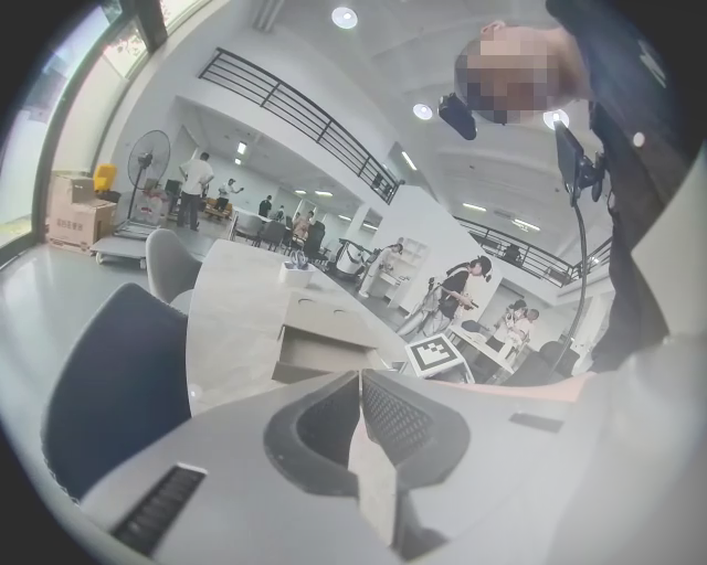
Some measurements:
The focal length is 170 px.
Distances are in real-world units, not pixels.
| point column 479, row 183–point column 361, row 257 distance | 5.65 m |
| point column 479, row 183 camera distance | 4.99 m |
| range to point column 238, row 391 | 0.19 m |
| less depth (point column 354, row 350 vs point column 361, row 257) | point column 354, row 350 |
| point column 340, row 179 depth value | 3.80 m |
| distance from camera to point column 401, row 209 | 4.64 m |
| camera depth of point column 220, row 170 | 3.98 m |
